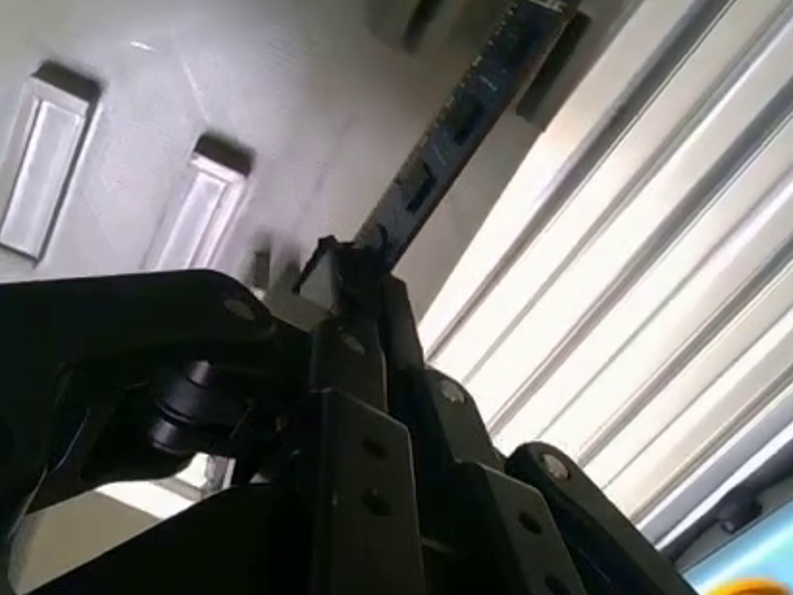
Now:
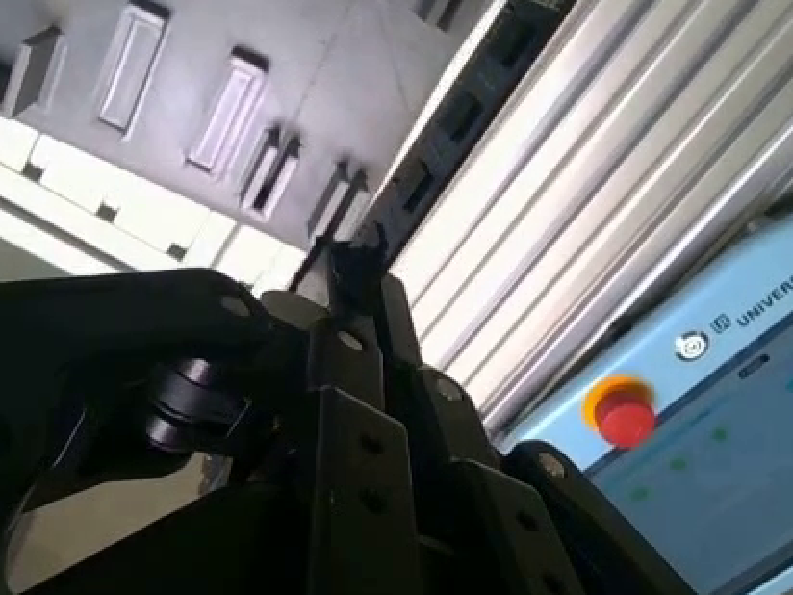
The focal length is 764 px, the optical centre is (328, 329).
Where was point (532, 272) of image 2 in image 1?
[624, 432]
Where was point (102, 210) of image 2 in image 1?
hidden
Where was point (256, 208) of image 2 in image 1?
hidden
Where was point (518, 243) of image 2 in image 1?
[608, 396]
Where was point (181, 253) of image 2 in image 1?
hidden
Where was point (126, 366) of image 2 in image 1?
on the gripper
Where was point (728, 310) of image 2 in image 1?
out of view
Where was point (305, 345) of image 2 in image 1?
on the gripper
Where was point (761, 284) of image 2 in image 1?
out of view
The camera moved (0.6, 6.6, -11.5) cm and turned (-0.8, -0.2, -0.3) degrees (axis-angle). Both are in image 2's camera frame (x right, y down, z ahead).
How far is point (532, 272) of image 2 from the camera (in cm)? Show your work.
Same point in image 1: (624, 432)
Lens distortion: small
With the camera's turn undone = (624, 432) rotated by (0.8, 0.2, 0.3) degrees = (626, 423)
Disparity in y = 423 - 272 = 151 px
Pixels from centre = 423 - 329 = 94 px
Depth = (focal length · move down - pixels from centre · move ahead) / disparity = (764 · 6.6 - 94 · (-11.5)) / 151 = (5042.4 - (-1081)) / 151 = 6123.4 / 151 = 40.6 cm
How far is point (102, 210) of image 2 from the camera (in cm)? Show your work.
Same point in image 1: hidden, so can't triangulate
Depth ≈ 38.3 cm
